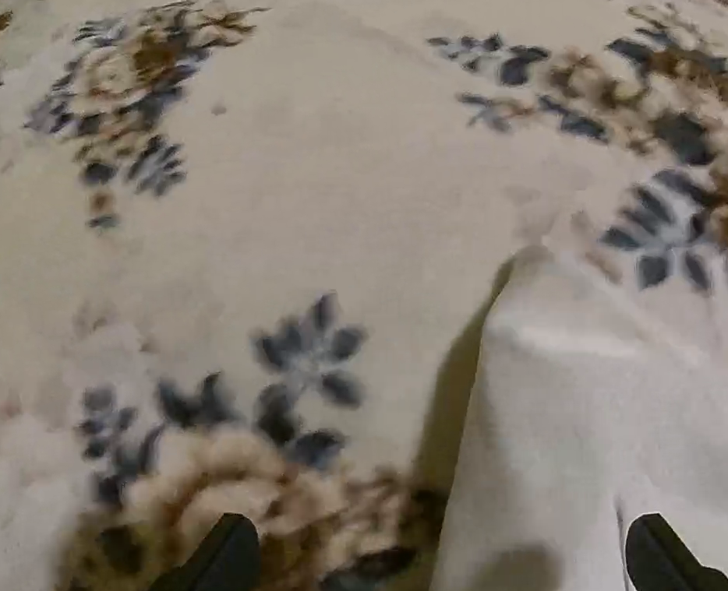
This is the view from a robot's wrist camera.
Please determine whether point x=431, y=514 is closer to the camera than point x=252, y=246. Yes or no?
=> yes
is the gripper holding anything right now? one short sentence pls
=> No, nothing is gripped between the two dark fingertips.
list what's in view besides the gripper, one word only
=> fabric
Please identify which of the point at x=686, y=515 and the flowered blanket at x=296, y=180 is nearest the camera.
=> The point at x=686, y=515 is closest.
Estimate the distance from the camera to point x=417, y=228. Report lengths in millimetres. No need to be exact.
=> I'd say 236 millimeters.
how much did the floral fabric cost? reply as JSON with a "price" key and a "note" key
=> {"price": null, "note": "can't tell the price from a photo"}
What's the difference between how far point x=473, y=47 is and how far point x=365, y=265 is from the camera, in millimetres? No need to be exact.
=> Just about 79 millimeters.
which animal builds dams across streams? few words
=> The beaver
